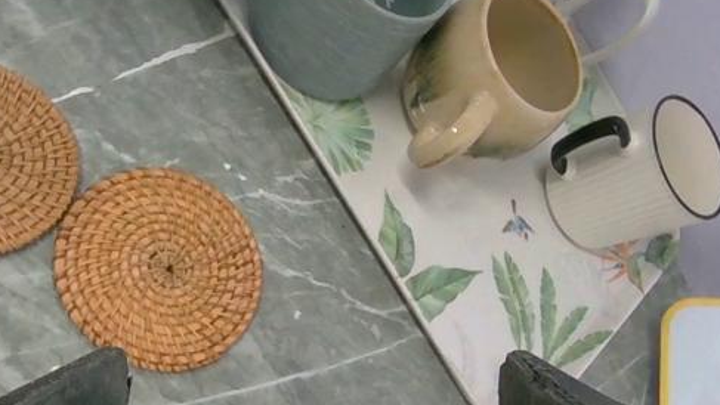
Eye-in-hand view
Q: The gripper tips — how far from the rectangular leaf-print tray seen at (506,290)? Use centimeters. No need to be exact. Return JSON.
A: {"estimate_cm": 33}
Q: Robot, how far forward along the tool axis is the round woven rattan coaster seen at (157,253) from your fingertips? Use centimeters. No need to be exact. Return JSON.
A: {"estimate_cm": 14}
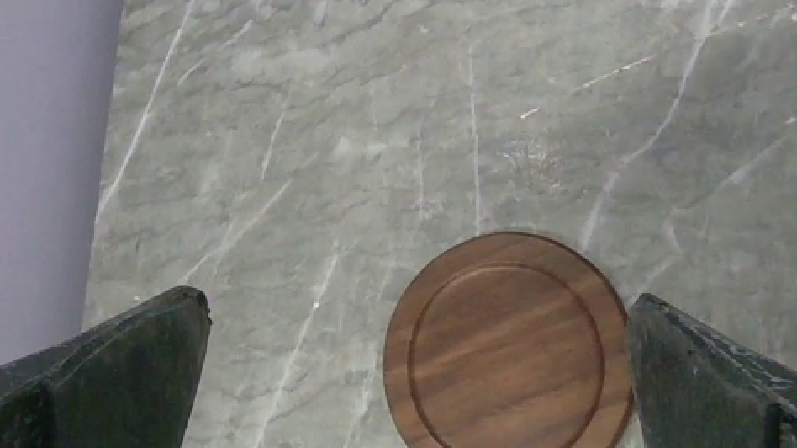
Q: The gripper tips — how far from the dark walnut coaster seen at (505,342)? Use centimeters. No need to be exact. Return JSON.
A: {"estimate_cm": 11}
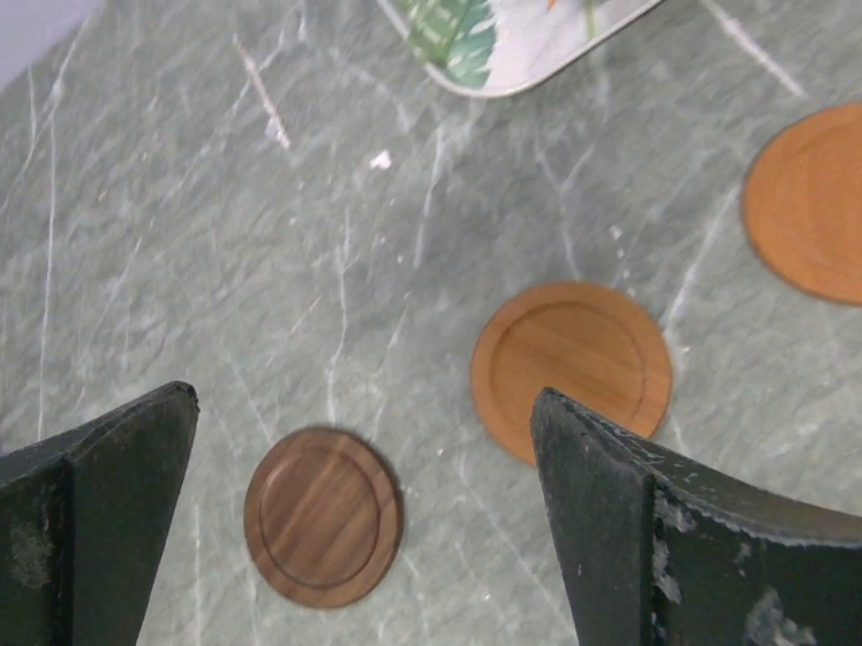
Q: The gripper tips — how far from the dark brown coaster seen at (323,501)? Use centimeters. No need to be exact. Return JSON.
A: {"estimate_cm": 17}
